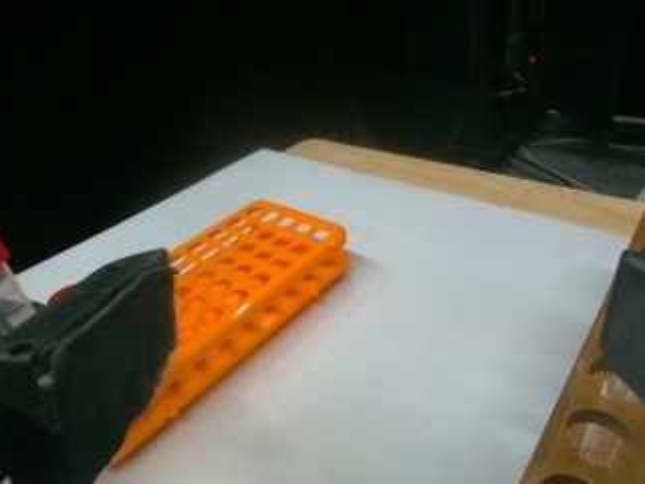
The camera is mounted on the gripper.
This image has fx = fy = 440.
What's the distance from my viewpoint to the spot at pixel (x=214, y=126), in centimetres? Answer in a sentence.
The depth is 124.0 cm.
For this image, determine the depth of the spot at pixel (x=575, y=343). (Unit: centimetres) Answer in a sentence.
The spot at pixel (x=575, y=343) sits about 28.6 cm away.
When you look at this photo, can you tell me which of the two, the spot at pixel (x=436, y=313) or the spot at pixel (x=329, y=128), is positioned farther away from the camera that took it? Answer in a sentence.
My answer is the spot at pixel (x=329, y=128).
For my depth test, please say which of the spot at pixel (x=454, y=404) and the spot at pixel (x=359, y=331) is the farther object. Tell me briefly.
Looks like the spot at pixel (x=359, y=331).
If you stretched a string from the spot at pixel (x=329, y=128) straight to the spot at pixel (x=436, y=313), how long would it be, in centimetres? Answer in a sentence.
They're about 148.7 cm apart.
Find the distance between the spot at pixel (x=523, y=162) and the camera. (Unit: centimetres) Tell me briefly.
Depth: 176.6 cm.
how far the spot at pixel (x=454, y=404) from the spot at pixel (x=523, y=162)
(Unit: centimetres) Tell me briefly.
Just about 172.7 cm.
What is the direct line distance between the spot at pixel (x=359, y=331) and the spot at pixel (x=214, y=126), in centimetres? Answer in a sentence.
They're about 103.9 cm apart.
